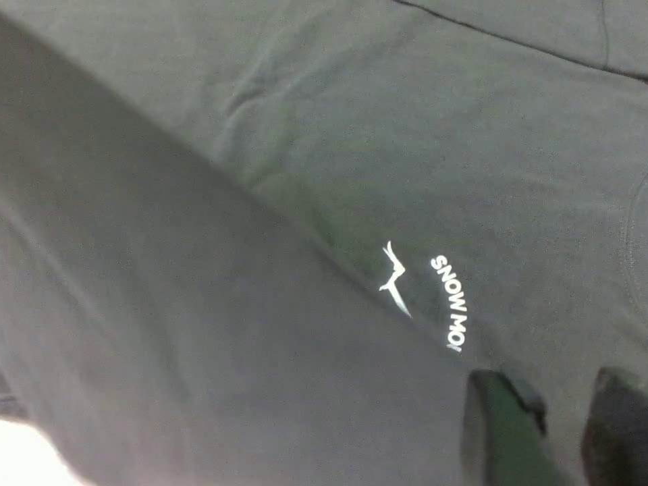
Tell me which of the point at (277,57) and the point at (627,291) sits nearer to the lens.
point at (627,291)
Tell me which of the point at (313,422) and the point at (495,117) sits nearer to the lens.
point at (313,422)
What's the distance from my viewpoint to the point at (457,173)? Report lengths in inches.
14.7
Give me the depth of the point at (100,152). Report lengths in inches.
14.2
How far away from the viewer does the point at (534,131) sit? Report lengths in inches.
15.2
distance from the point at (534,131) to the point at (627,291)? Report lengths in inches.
4.4
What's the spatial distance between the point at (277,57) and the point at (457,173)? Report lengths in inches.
5.7
